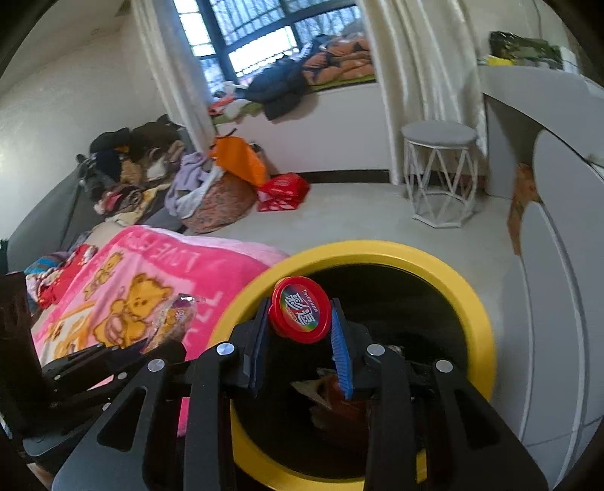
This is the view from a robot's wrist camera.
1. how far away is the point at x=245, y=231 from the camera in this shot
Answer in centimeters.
144.2 cm
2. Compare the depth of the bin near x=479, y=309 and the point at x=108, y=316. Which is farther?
the point at x=108, y=316
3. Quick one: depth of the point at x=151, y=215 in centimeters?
148.8 cm
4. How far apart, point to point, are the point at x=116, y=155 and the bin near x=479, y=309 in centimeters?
202.8 cm
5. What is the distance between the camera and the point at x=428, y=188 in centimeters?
114.9 cm
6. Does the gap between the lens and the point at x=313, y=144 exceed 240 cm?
no
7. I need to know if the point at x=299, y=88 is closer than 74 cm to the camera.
no
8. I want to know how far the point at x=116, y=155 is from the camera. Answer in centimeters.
122.7 cm
